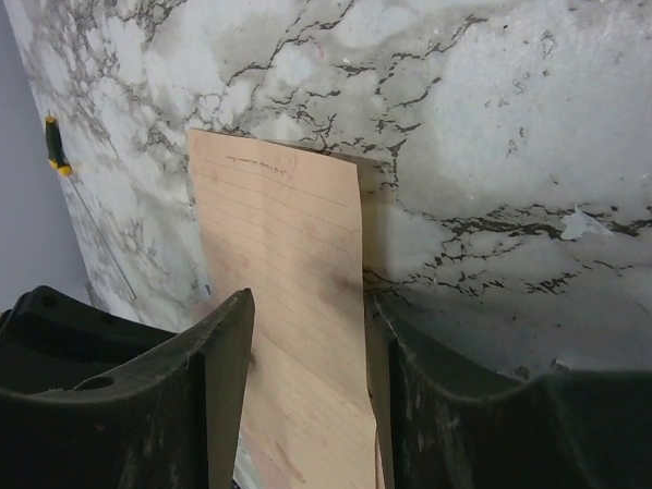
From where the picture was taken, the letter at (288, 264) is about 19.4 centimetres away.
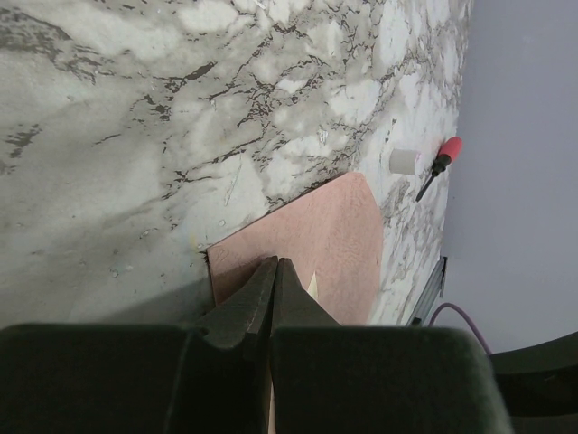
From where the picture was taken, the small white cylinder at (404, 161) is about 28.2 centimetres away.
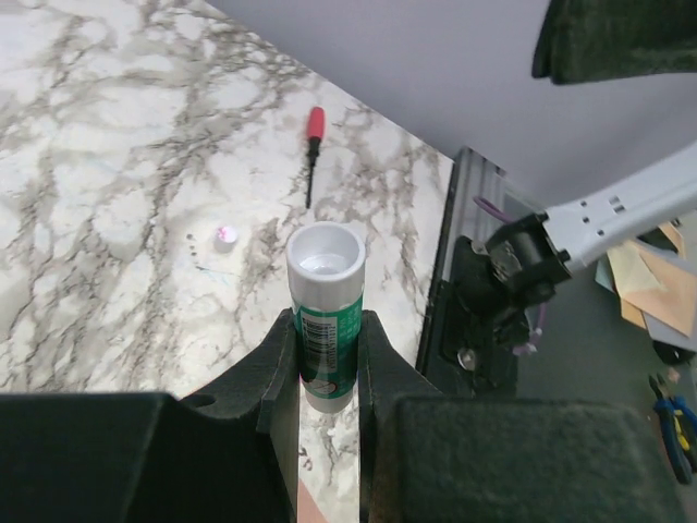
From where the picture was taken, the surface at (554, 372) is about 56.9 centimetres away.
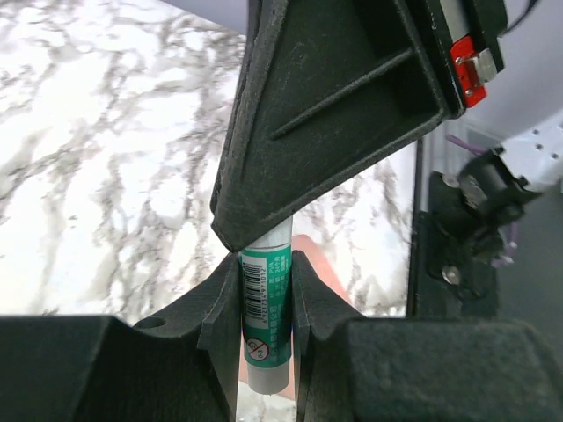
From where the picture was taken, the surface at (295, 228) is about 46.3 centimetres away.
